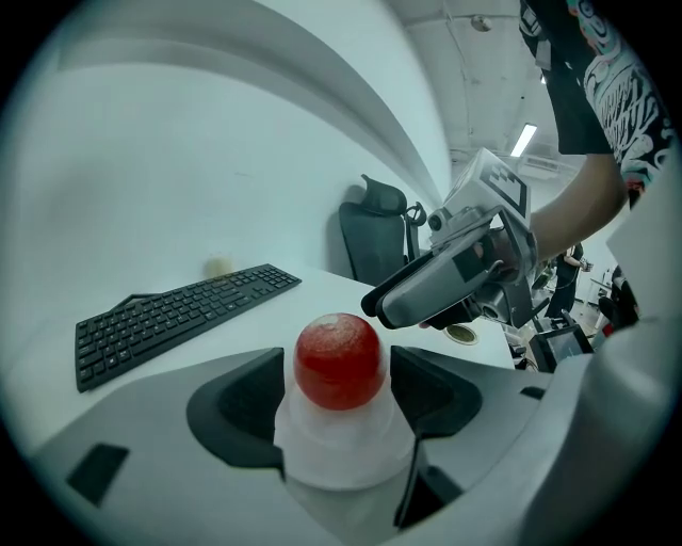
viewer distance to point x=456, y=164 (cm) = 328.1
camera depth of point x=196, y=254 (cm) = 31.9
farthest of point x=269, y=287 and point x=394, y=351 = point x=269, y=287
direct distance point x=269, y=287–point x=464, y=196 (cm) = 35.6
